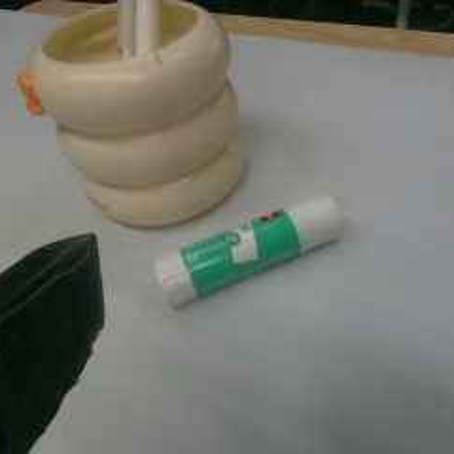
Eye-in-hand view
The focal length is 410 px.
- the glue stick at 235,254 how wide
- 2.3 cm
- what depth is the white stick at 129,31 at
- 22.1 cm
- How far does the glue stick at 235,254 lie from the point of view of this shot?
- 19.8 cm
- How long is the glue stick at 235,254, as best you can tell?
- 9.4 cm
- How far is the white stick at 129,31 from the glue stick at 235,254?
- 13.5 cm
